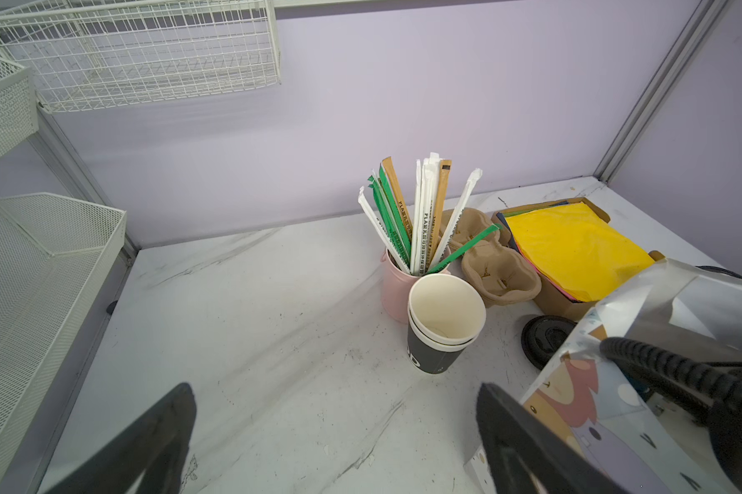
For the fingertips to be even with the bag at (596, 409), the arm must advance 34 mm.
From the hand's current position, the bag at (596, 409) is to the right.
Relative to the gripper, the loose black lid at (545, 340) is on the right.
The remaining forward travel before the fingers are even with the loose black lid at (545, 340) is 237 mm.
